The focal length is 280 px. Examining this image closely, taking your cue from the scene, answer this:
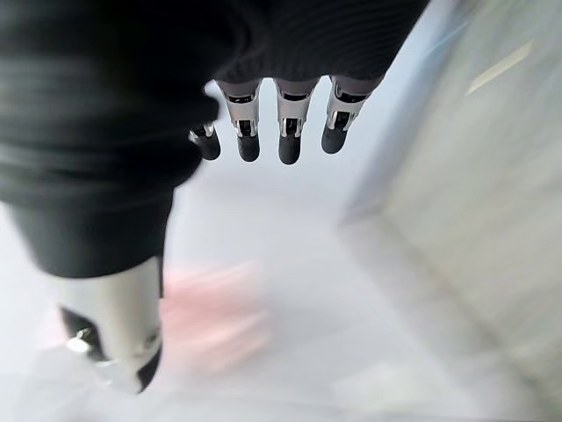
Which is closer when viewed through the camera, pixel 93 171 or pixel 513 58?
pixel 93 171

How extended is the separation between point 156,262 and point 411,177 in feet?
3.889

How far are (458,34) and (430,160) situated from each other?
426 millimetres

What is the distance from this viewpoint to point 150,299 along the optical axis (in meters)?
0.123

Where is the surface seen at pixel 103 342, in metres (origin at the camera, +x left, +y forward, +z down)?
(0.077, 0.131, 0.055)

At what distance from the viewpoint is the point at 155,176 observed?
0.222ft

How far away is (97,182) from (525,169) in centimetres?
97.2

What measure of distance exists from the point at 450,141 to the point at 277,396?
3.117ft

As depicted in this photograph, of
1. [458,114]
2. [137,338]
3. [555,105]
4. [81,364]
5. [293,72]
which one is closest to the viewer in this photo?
[293,72]

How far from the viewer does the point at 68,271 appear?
0.078m

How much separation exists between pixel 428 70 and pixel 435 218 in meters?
0.538

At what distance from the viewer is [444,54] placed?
38.85 inches

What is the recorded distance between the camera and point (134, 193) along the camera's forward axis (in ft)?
0.222

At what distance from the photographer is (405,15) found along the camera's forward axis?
0.063 meters

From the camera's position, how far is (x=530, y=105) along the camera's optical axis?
72.4 centimetres

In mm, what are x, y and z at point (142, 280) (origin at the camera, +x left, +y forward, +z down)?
(50, 110, 22)

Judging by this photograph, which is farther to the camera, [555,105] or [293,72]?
[555,105]

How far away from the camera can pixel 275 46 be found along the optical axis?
6.9cm

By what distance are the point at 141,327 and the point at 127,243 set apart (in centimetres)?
7.3

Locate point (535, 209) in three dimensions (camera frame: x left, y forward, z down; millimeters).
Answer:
(-658, 679, -36)

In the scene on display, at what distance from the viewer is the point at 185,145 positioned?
0.071 meters

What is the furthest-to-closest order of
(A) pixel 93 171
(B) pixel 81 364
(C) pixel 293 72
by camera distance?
1. (B) pixel 81 364
2. (C) pixel 293 72
3. (A) pixel 93 171
